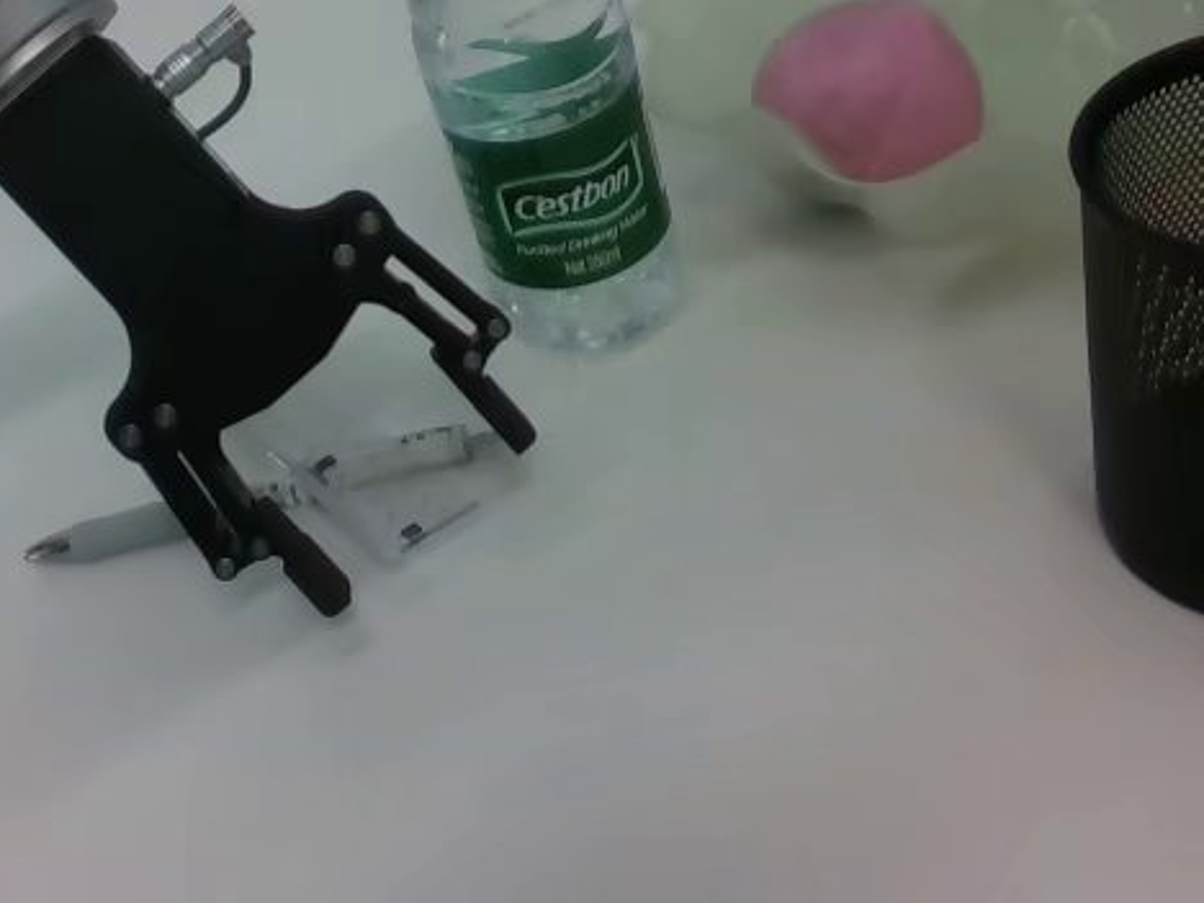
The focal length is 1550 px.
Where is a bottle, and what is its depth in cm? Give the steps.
Pixel: (536, 81)
Opposite edges: (423, 75), (629, 19)
Size in pixels = sqrt((629 - 423)^2 + (75 - 19)^2) = 213 px
True size ≈ 5.9 cm
Distance = focal length * true size / size in pixels = 1550 * 5.9 / 213 = 42.9 cm
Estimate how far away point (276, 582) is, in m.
0.44
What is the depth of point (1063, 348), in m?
0.42
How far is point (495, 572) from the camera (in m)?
0.42
